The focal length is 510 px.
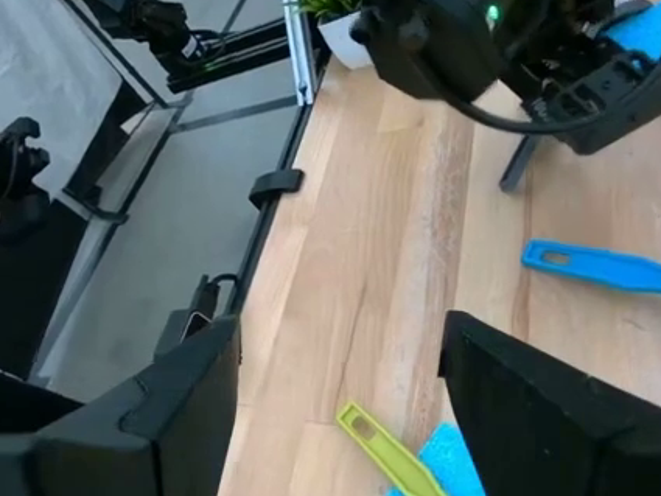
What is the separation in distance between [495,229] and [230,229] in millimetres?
1545

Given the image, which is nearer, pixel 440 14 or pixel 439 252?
pixel 440 14

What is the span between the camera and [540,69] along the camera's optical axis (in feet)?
1.008

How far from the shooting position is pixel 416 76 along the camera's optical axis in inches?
9.48

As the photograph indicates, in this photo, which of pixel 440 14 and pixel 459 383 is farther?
pixel 440 14

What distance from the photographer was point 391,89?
0.524m

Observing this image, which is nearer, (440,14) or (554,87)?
(440,14)

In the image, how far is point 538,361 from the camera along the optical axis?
0.271 feet

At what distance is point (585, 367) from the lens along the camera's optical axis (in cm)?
29.7

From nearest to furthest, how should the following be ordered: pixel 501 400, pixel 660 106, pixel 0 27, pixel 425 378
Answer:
pixel 501 400 < pixel 660 106 < pixel 425 378 < pixel 0 27

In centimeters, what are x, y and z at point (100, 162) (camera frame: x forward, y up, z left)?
(241.6, 42.7, 115.2)

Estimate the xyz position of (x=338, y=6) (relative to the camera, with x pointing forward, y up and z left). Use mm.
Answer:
(502, 240, -7)

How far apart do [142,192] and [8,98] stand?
66.3 centimetres

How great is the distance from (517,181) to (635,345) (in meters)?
0.144

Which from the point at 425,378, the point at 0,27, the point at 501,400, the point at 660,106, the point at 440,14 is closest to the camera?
the point at 501,400

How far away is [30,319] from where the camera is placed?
1.927 metres

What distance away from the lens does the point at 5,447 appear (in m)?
0.033

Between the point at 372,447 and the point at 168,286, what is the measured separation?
1.624 metres

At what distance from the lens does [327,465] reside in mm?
327

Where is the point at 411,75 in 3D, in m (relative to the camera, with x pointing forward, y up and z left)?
(0.241, 0.082, -0.038)

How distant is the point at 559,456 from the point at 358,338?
0.305m

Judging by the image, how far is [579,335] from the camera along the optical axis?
0.309 meters

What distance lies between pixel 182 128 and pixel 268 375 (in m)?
2.318
